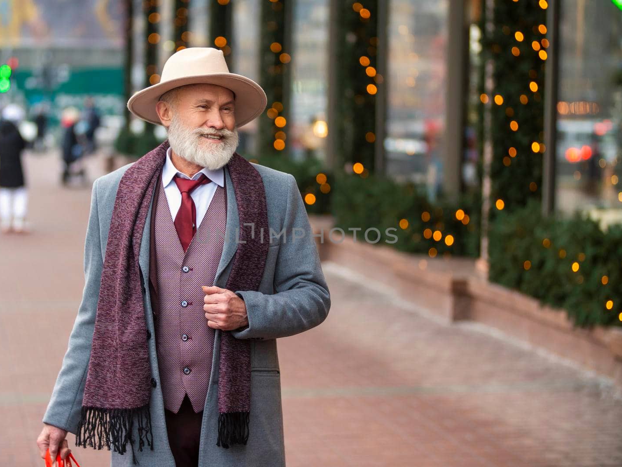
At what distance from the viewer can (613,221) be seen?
905 centimetres

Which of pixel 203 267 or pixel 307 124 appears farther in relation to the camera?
pixel 307 124

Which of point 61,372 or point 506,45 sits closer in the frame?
point 61,372

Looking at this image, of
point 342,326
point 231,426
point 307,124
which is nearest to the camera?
point 231,426

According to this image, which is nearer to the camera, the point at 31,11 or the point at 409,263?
the point at 409,263

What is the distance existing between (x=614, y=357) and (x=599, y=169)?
103 inches

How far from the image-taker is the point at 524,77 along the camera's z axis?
32.9 feet

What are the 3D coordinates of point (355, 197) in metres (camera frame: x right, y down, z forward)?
(0.54, -0.44, 12.86)

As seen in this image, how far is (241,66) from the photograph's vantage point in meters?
21.2

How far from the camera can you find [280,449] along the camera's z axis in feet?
11.0

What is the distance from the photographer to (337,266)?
13374mm

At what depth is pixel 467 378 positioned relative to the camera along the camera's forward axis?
7.87 meters

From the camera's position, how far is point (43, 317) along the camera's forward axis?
392 inches

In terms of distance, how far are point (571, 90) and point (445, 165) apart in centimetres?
355

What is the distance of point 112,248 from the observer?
3.22 m

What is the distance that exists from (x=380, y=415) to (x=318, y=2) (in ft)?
36.4

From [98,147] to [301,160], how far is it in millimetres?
29438

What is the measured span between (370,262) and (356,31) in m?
3.41

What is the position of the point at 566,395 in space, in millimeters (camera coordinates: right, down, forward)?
(1774, 1122, 7332)

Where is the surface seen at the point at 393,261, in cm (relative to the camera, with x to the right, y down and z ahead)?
(87, 29, 1121)

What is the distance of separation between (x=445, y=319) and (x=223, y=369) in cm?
701

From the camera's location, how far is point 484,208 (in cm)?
1026

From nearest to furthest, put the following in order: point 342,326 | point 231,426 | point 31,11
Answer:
point 231,426, point 342,326, point 31,11
